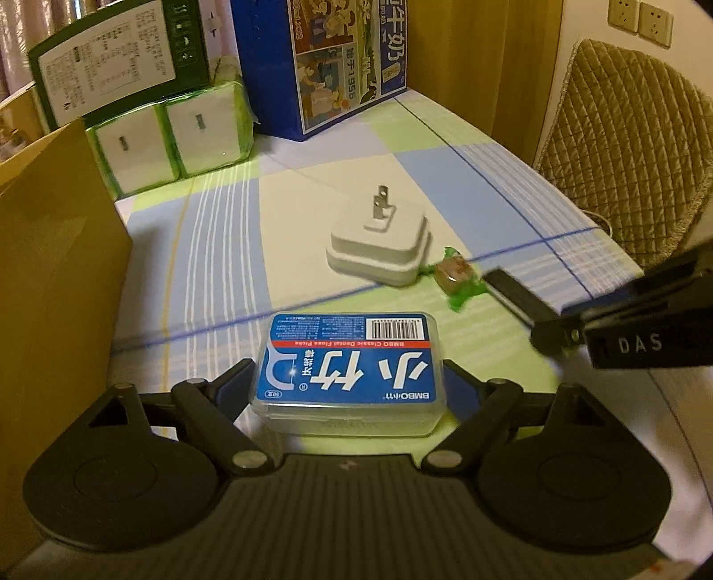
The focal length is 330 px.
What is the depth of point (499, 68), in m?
0.581
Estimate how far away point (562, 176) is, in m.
0.654
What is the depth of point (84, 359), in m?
0.147
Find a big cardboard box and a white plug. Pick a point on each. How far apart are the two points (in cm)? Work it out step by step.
Big cardboard box: at (65, 242), depth ≈ 14.7 cm
White plug: at (379, 240), depth ≈ 20.5 cm
Offset in the image plane ≈ 19.2 cm
Depth offset = 20.5 − 14.7 = 5.8 cm
Total distance = √(offset in the image plane² + depth offset²) = √(19.2² + 5.8²) = 20.1 cm
